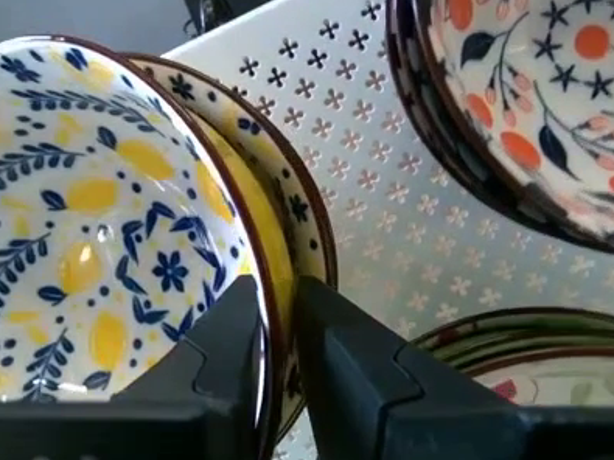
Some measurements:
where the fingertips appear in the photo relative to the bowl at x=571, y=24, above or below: Below.
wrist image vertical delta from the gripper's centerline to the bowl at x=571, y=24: Up by 5.8cm.
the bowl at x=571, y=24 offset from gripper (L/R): Right by 8.0cm.
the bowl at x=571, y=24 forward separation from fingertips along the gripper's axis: 4.9cm.
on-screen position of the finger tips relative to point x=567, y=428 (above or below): Above.
